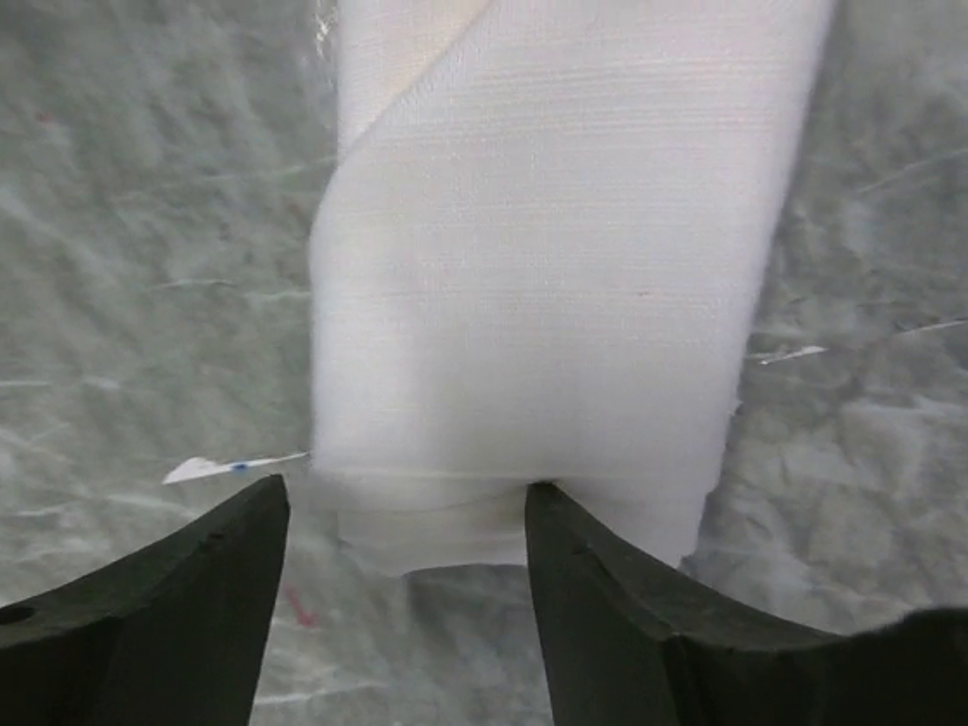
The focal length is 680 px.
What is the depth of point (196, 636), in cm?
9.5
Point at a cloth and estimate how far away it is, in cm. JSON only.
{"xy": [549, 208], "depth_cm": 12.2}
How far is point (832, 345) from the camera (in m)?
0.142
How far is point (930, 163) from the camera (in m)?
0.127
